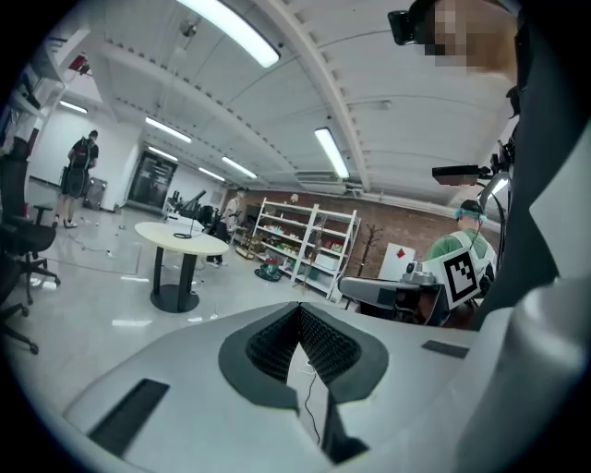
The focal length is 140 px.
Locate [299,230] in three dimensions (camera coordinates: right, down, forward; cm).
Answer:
(13.8, -16.3, 430.9)

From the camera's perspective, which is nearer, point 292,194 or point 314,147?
point 314,147

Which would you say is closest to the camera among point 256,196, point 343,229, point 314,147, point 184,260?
point 184,260

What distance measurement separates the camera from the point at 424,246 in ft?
7.857

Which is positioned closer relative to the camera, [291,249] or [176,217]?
[176,217]

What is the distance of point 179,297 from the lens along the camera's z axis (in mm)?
1087

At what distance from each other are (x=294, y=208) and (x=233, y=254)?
2.278 metres

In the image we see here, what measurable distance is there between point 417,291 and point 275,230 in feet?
13.229

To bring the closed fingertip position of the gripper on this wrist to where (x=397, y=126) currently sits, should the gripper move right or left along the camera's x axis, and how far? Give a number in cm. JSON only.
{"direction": "right", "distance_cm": 135.6}

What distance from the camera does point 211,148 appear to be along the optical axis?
11.393 feet

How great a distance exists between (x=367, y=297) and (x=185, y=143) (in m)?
5.876

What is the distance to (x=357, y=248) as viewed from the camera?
326.0cm

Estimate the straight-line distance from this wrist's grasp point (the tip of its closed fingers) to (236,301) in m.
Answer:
2.000

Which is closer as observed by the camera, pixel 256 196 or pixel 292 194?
pixel 292 194

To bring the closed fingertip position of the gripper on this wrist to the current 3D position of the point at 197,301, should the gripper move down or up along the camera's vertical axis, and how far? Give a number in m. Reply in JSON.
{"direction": "down", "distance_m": 0.728}

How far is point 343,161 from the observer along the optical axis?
6.803 ft

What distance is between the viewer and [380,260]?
289.5 cm

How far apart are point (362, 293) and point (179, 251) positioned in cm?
116.3

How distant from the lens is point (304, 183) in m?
3.822

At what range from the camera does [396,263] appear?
2.210 meters

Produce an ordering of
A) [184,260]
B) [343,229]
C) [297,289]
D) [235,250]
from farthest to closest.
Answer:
[235,250], [343,229], [297,289], [184,260]

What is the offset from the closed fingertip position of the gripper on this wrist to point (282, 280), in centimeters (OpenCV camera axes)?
(-31.8, 100.5, 308.6)

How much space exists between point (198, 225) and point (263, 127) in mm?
2211

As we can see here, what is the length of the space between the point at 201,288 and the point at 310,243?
250.5cm

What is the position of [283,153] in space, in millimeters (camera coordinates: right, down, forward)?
(-297, -2004, 3109)

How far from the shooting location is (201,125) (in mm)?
2398

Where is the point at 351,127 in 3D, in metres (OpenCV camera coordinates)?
(0.781, -1.515, 1.571)
